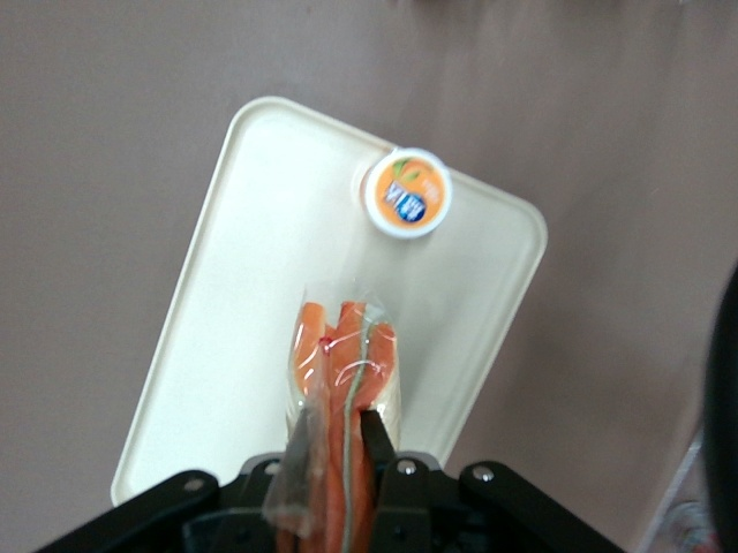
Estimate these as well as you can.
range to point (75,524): 15.2 inches
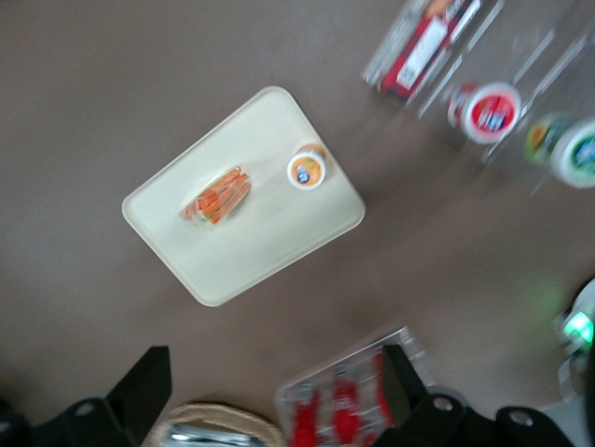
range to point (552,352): 26.5 inches
